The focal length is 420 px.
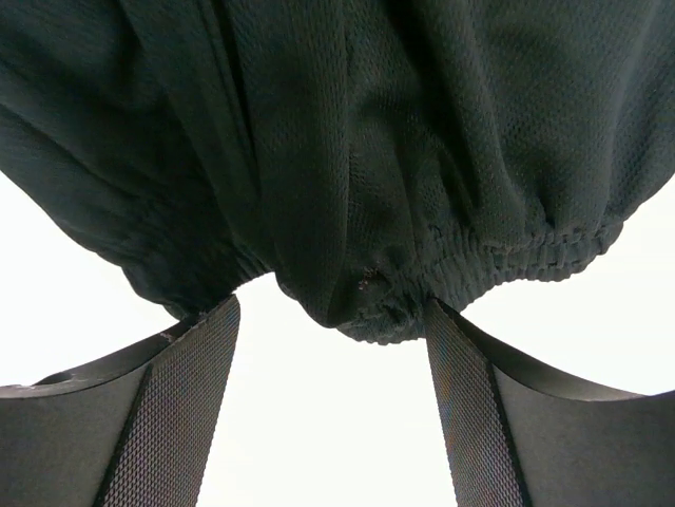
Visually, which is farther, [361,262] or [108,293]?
[108,293]

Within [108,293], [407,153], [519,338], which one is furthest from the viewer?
[519,338]

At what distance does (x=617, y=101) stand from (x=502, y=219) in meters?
0.042

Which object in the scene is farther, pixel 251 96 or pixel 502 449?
pixel 251 96

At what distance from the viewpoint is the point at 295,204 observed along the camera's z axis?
0.105 m

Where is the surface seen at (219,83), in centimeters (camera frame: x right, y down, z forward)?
(-2.8, -3.7, 9.1)

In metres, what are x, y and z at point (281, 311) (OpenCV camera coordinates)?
(-0.032, 0.029, 0.200)

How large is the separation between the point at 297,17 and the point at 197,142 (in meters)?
0.039

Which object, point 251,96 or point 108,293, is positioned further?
point 108,293

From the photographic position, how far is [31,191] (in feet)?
0.339

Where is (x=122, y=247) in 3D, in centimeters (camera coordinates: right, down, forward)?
(-6.4, -0.1, 11.7)

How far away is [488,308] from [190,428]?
213mm

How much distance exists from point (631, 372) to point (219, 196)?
0.905 feet

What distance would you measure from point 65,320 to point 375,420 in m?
0.245

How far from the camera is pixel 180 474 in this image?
0.096 metres

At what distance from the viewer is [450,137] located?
0.109 meters

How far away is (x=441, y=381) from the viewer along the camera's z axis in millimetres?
117

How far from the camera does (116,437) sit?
7.0 cm

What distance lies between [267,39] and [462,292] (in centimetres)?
10.0

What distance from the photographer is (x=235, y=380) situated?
227 mm

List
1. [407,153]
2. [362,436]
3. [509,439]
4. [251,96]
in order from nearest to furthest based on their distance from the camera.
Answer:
[509,439] → [251,96] → [407,153] → [362,436]

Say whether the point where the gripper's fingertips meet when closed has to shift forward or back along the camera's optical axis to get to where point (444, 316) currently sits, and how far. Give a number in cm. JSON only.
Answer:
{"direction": "back", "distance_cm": 3.0}

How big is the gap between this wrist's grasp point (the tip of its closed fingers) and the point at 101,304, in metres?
0.091

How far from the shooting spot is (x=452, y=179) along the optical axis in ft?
0.386

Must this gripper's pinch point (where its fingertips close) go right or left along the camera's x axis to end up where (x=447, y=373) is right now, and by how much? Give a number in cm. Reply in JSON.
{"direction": "right", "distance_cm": 3.3}

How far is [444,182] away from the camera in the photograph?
118 mm

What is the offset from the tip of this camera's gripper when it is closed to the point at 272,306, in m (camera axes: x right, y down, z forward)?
(-0.029, 0.007, 0.046)
